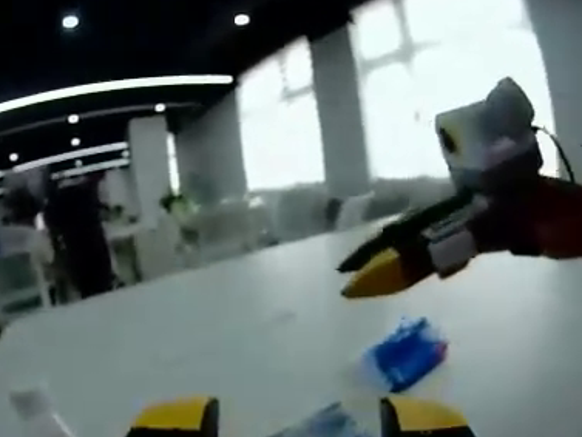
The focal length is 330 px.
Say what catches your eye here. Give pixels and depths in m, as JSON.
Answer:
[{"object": "bottle", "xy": [45, 431], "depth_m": 0.142}, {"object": "pouch", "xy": [403, 354], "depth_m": 0.421}, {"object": "table", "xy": [209, 349], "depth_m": 0.539}, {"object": "packet", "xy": [312, 436], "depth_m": 0.284}]

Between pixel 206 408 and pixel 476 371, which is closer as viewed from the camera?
pixel 206 408

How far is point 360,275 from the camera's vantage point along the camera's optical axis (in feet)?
0.746

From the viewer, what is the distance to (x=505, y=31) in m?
1.751

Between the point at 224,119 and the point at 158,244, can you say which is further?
the point at 224,119

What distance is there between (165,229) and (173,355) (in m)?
2.760

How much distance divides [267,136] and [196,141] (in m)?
2.264

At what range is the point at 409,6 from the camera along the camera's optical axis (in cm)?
235.2

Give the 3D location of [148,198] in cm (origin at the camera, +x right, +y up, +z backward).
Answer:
(-249.1, 40.7, -540.4)

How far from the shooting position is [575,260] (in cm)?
69.8

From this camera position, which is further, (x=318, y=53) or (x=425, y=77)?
(x=318, y=53)

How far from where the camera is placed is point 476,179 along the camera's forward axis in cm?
21.3

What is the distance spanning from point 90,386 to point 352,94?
323.2 cm

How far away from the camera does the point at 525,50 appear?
1.669m

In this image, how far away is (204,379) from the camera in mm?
445

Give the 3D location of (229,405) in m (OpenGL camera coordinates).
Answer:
(-0.084, -0.244, -0.378)

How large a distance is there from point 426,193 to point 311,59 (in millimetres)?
2017

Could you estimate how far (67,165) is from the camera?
16.516ft
